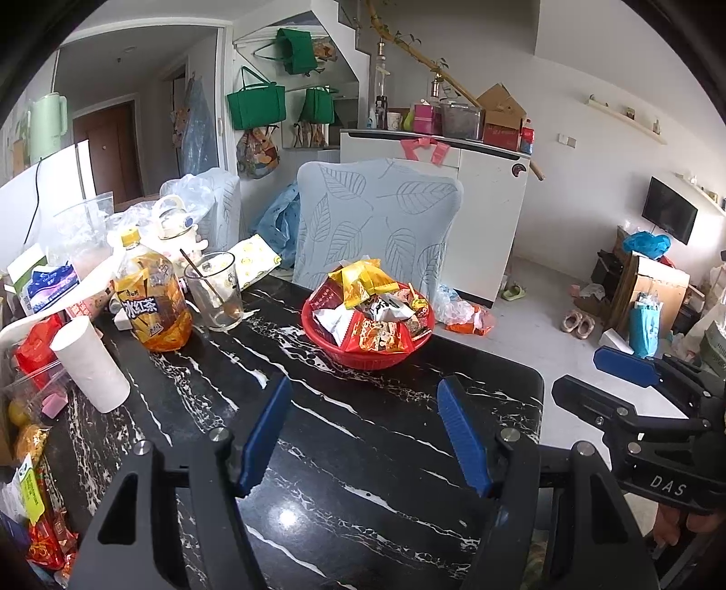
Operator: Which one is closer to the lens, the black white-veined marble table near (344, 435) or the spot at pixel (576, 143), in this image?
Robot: I'd say the black white-veined marble table near (344, 435).
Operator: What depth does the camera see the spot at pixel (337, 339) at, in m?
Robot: Around 0.327 m.
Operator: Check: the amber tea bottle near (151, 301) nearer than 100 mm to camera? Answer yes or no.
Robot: no
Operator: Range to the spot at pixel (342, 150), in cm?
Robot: Estimated at 160.0 cm.
